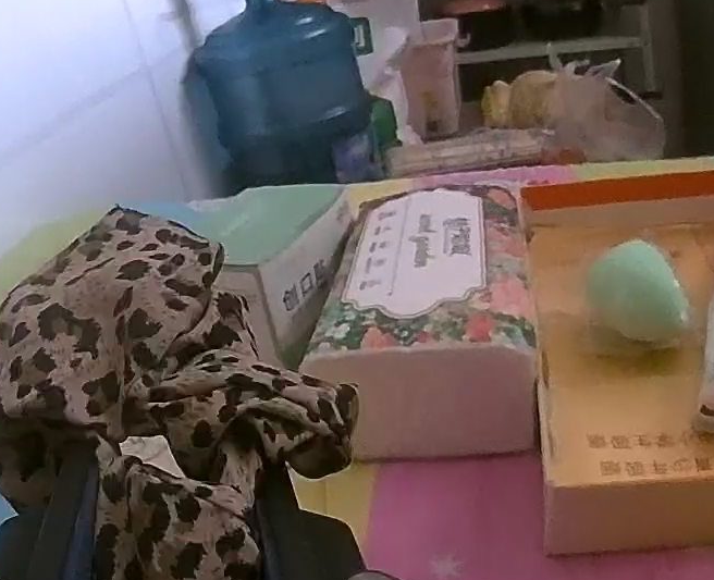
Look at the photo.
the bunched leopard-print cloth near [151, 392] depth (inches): 4.3
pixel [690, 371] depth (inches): 10.4
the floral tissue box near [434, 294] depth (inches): 9.8
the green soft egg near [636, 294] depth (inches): 10.6
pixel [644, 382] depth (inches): 10.5
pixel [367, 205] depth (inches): 13.7
